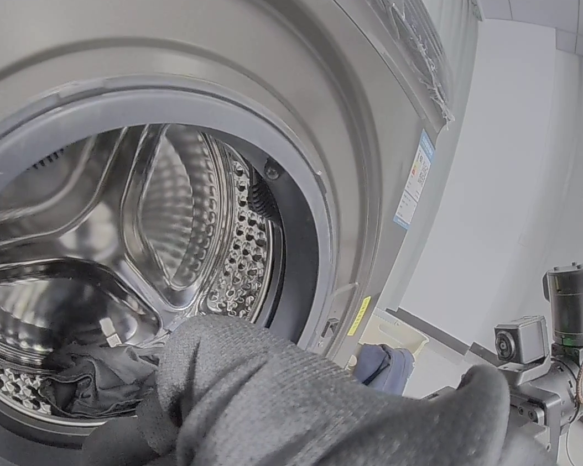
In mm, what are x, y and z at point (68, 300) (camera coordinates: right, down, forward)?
(-336, 92, 344)

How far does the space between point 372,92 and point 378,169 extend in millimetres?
72

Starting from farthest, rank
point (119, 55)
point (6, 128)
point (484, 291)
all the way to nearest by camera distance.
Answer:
point (484, 291) → point (119, 55) → point (6, 128)

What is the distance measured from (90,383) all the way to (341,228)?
315 mm

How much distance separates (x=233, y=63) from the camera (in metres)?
0.15

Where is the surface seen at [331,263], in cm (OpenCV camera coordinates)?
(3.7, 2.7, 26.8)

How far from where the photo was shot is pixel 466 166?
2277 mm

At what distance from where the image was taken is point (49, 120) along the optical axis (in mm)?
85

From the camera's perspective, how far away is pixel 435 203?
2303 mm

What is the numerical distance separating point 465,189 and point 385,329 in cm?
185.6

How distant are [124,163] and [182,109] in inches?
11.50

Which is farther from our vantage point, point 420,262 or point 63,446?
point 420,262

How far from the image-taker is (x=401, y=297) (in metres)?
2.49

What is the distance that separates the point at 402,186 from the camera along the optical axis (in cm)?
32.1

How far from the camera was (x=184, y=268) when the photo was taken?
490mm

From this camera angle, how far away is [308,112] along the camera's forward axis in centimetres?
19.7

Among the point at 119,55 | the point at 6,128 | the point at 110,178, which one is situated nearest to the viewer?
the point at 6,128

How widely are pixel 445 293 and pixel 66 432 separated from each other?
2623 mm

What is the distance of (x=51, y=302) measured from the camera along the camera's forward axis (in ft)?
1.06

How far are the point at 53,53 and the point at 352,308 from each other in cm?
34.4

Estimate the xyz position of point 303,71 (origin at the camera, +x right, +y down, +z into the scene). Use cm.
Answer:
(1.1, -10.6, 18.2)

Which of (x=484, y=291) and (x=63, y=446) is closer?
(x=63, y=446)

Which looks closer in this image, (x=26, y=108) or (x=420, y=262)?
(x=26, y=108)
